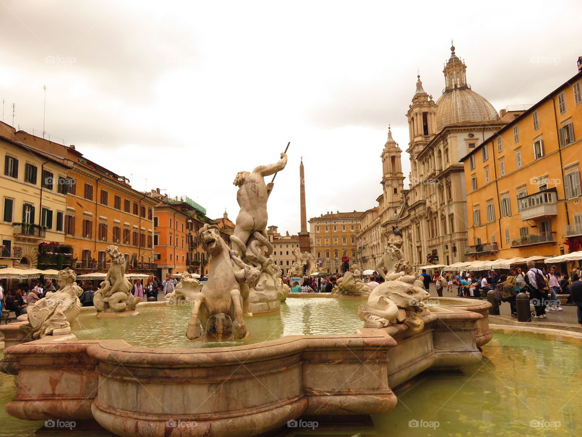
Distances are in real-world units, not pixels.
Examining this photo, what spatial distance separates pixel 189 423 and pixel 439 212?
51.5 metres

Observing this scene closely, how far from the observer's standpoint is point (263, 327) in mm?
5555

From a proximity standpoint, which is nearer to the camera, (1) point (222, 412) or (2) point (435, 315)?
(1) point (222, 412)

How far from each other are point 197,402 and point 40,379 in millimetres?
1582

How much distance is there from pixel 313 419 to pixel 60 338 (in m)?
2.49

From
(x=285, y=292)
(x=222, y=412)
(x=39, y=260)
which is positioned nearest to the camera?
(x=222, y=412)

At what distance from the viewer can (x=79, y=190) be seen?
31.4 metres

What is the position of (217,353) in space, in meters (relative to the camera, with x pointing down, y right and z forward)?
(0.98, -0.54, 3.06)

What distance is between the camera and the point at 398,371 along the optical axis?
420 cm

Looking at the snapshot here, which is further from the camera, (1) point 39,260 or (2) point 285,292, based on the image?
(1) point 39,260

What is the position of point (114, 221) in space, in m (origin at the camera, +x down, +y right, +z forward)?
(0.28, -15.07, 35.78)

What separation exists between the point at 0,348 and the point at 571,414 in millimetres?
8406

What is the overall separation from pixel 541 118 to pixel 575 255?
15.0 m

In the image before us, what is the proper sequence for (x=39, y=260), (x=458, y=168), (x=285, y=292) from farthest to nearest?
(x=458, y=168), (x=39, y=260), (x=285, y=292)

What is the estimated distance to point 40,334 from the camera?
4.38 metres

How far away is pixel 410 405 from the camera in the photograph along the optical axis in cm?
417

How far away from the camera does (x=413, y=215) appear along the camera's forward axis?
2450 inches

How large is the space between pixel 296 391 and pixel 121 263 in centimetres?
453

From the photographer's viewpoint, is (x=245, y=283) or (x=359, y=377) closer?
(x=359, y=377)

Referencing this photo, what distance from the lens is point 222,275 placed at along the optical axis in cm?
447

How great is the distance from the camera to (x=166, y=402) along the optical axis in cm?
310

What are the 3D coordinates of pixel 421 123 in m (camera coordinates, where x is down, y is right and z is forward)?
(-14.54, 20.02, 64.31)

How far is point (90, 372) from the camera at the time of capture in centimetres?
365
